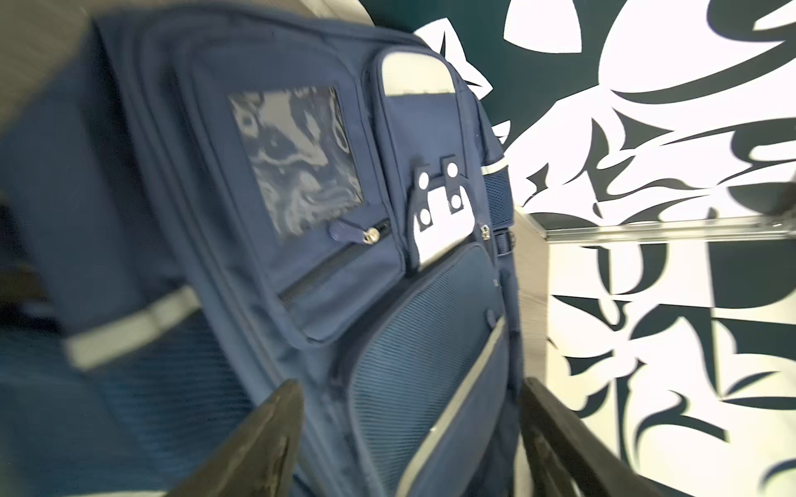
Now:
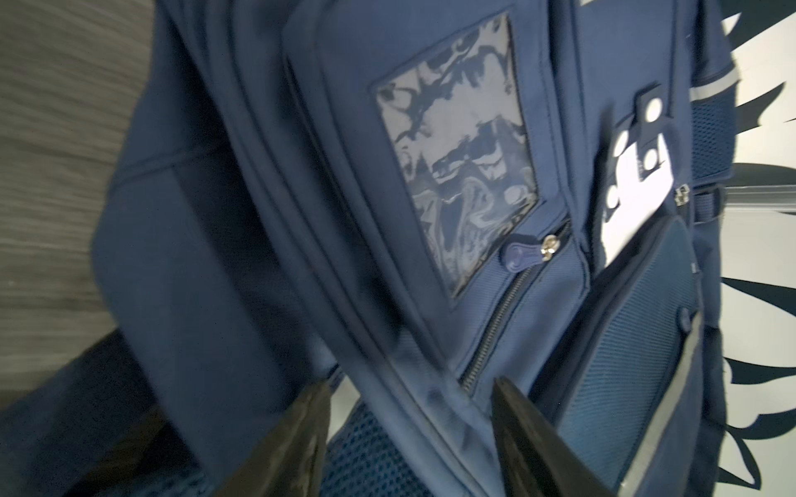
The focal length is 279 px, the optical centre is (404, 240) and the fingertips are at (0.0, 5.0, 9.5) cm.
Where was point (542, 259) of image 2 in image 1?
[363, 241]
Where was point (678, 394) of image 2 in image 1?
[480, 369]
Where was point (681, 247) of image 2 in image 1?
[483, 266]
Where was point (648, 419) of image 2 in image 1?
[457, 383]
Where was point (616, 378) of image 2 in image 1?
[424, 339]
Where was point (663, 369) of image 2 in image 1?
[472, 348]
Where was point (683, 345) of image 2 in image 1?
[489, 335]
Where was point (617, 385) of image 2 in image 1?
[427, 345]
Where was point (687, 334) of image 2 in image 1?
[492, 329]
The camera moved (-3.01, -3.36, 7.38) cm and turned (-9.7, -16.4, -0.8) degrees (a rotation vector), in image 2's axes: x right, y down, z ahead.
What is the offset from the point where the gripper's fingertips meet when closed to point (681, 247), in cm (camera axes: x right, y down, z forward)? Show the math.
Same point in image 1: (483, 266)
Lens distortion: small
With the camera's turn undone = (483, 266) rotated by (9.7, 16.4, 0.8) degrees = (580, 220)
Disparity in x = 580 - 681 = -101 px
Pixels from centre = 580 - 404 = 176 px
Depth = (focal length * move right - pixels from centre * move ahead) / disparity = (279 * (-3.01) - 176 * 7.38) / (-101) = (-839.79 - 1298.88) / (-101) = -2138.67 / (-101) = 21.2 cm
Right of the camera = (x - centre x) * depth / focal length = (681 - 404) * 21.2 / 279 = 21.0 cm
Down from the camera = (y - centre y) * depth / focal length = (247 - 240) * 21.2 / 279 = 0.5 cm
Offset = (right, down, depth) - fingertips = (21.0, 0.5, 21.2) - (0.0, 5.0, 9.5) = (21.0, -4.5, 11.7) cm
Between the fingers? no
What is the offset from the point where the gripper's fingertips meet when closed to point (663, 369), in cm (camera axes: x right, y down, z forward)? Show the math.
Same point in image 1: (472, 348)
Lens distortion: small
With the camera's turn undone = (472, 348) rotated by (9.7, 16.4, 0.8) degrees = (558, 307)
Disparity in x = 558 - 663 = -105 px
Pixels from centre = 558 - 404 = 154 px
Depth = (focal length * move right - pixels from centre * move ahead) / disparity = (279 * (-3.01) - 154 * 7.38) / (-105) = (-839.79 - 1136.52) / (-105) = -1976.31 / (-105) = 18.8 cm
Right of the camera ~ 17.6 cm
Down from the camera ~ 8.3 cm
Offset = (right, down, depth) - fingertips = (17.6, 8.3, 18.8) - (0.0, 5.0, 9.5) = (17.6, 3.3, 9.3) cm
Between the fingers? no
